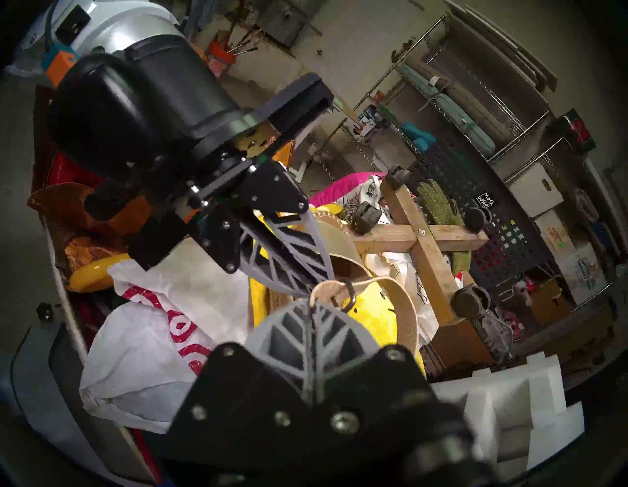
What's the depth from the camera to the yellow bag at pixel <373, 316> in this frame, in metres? about 0.340 metres
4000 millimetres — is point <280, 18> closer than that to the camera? yes
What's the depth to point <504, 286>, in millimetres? about 1697 millimetres
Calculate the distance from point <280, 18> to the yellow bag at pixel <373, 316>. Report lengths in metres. about 3.490 metres
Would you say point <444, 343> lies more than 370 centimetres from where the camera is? no
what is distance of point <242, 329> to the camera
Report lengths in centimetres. about 22.2 centimetres
